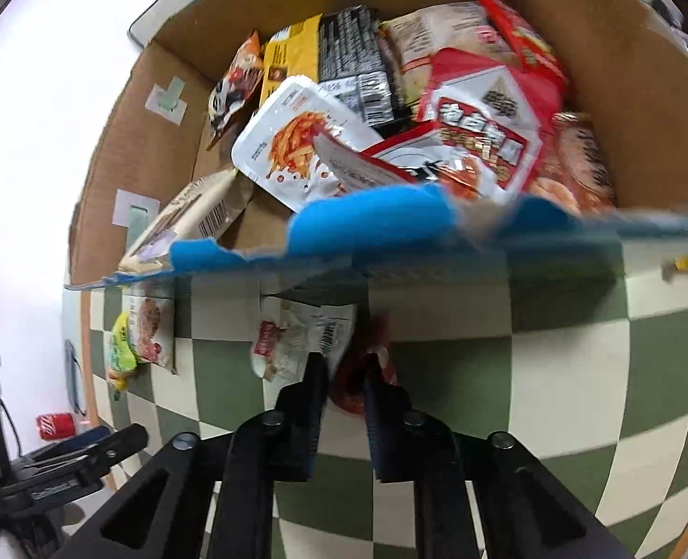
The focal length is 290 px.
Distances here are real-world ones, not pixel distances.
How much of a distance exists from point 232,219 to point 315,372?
0.123 metres

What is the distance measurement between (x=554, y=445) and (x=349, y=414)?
0.377 ft

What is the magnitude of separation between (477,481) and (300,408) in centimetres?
5.9

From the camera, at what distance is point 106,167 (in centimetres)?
15.0

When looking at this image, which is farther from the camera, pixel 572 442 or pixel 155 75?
pixel 155 75

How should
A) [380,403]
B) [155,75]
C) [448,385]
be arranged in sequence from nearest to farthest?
1. [380,403]
2. [448,385]
3. [155,75]

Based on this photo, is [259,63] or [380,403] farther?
[259,63]

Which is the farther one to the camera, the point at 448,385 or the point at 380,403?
the point at 448,385

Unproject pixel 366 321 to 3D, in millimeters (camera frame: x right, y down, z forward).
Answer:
(12, 22, 156)

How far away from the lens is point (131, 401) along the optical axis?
0.809 ft

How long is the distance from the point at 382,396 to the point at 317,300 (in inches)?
3.04

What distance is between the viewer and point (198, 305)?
8.09 inches

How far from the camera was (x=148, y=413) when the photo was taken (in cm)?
23.0

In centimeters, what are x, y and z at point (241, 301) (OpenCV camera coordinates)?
(-6.8, 1.5, 18.5)

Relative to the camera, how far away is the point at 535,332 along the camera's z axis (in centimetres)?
11.8

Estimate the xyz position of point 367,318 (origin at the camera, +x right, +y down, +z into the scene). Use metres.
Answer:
(0.013, 0.021, 0.156)

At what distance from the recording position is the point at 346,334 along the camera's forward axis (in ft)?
0.479

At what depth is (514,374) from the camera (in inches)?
4.68

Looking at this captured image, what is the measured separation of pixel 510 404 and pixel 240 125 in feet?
0.839

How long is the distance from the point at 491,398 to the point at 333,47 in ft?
0.739

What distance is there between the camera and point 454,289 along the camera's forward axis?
13.9 cm

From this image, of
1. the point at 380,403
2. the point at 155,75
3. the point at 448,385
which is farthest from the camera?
the point at 155,75

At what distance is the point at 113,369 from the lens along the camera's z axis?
245 millimetres
